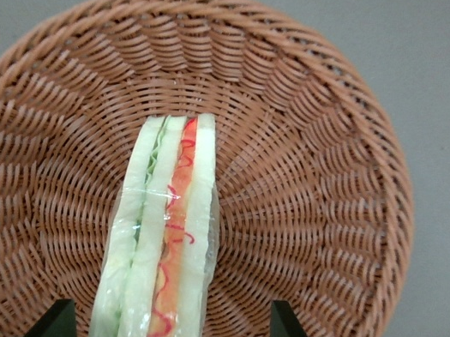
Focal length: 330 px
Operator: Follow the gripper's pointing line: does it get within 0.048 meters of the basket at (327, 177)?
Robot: No.
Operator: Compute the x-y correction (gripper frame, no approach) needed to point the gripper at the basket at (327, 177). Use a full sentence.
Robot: The sideways and vertical offset from the gripper's axis to the basket at (327, 177) is 0.102 meters right and 0.056 meters up.
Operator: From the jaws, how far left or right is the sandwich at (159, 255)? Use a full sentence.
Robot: Compared with the fingertips, the sandwich at (159, 255) sits off to the side by 0.007 meters left.
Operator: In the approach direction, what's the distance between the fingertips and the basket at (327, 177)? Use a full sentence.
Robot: Measured along the approach axis, the fingertips are short of the basket at (327, 177) by 0.078 meters.
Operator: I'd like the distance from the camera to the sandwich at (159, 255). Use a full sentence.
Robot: Judging by eye, the sandwich at (159, 255) is 0.159 meters from the camera.
